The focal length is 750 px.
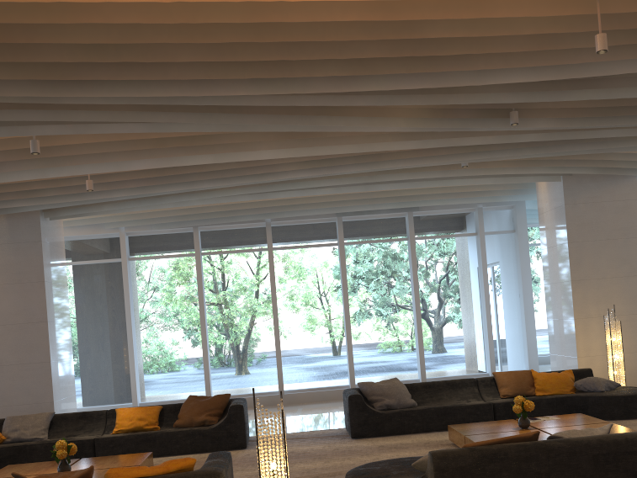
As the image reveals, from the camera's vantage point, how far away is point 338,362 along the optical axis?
1437 cm

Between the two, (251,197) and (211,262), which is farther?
(211,262)

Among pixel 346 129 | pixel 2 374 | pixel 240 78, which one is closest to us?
pixel 240 78

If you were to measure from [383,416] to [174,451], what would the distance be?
2.67 metres

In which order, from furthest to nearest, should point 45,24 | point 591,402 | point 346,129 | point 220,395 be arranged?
point 220,395, point 591,402, point 346,129, point 45,24

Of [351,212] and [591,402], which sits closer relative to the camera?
[591,402]

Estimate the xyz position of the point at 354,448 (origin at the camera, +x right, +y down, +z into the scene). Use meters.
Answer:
(0.43, 2.49, 8.73)

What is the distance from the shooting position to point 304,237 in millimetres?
14599

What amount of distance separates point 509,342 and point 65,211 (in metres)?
8.58

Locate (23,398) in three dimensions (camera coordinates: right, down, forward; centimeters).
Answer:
(-455, 246, 1143)

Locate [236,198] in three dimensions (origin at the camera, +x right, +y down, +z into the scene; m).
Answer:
(-1.27, -0.63, 11.72)

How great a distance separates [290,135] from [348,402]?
11.2 feet

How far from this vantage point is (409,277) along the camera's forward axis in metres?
14.6

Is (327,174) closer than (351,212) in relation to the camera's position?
Yes

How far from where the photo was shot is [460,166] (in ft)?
35.8

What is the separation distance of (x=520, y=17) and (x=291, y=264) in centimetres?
892

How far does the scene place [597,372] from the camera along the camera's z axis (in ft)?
39.1

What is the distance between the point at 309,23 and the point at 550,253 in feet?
27.2

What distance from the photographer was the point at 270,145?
8776mm

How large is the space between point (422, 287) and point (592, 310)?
3.56 meters

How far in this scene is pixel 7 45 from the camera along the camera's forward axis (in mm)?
5697

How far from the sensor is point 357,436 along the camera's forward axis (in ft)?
30.6

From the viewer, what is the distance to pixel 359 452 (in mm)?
8433
